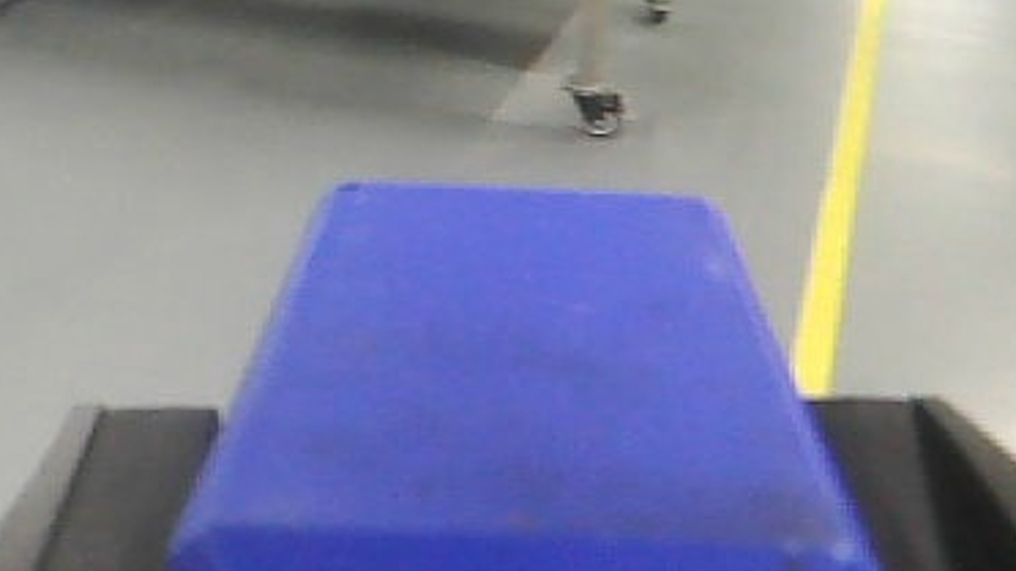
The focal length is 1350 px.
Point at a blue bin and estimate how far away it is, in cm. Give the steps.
Location: (523, 558)
Edge pixels: (189, 505), (850, 505)
Apparent size = 850 - 189 = 661 px
Actual size ≈ 4.0 cm
Depth = focal length × actual size / apparent size = 1350 × 4.0 / 661 = 8.2 cm
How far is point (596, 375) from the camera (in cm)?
9.7
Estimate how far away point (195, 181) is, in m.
2.23
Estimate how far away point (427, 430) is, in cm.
9.0
